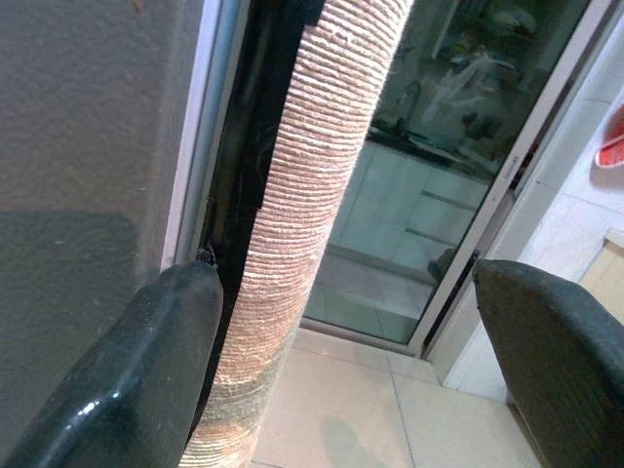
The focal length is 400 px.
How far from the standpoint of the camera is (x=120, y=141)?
8.3 centimetres

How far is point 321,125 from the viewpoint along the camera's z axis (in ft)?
0.286

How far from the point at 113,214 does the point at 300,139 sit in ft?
0.154

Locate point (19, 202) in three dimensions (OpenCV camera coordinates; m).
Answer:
(-0.066, -0.008, 0.086)

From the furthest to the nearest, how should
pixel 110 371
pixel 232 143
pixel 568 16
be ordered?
pixel 568 16, pixel 232 143, pixel 110 371

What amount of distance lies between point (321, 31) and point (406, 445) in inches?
47.81

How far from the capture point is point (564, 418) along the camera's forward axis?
2.60 inches

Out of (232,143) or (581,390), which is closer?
(581,390)

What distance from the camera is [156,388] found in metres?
0.062

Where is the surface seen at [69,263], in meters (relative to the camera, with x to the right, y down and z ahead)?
(-0.060, 0.006, 0.095)

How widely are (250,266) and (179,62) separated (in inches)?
1.96

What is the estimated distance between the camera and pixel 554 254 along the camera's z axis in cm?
112.3

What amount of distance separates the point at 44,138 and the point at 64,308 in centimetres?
4.5

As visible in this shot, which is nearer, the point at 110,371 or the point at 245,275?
the point at 110,371

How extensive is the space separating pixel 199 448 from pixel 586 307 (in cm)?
11.6

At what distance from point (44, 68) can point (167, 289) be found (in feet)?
0.163

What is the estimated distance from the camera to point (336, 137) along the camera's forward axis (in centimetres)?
9.0

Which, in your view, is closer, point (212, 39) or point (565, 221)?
point (212, 39)

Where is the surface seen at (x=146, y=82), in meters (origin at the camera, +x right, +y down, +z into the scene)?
(-0.034, -0.031, 0.078)

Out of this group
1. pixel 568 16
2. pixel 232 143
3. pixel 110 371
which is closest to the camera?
pixel 110 371

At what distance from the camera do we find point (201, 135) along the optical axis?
85 millimetres

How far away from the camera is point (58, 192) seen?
86 mm

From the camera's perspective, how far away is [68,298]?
0.100 m
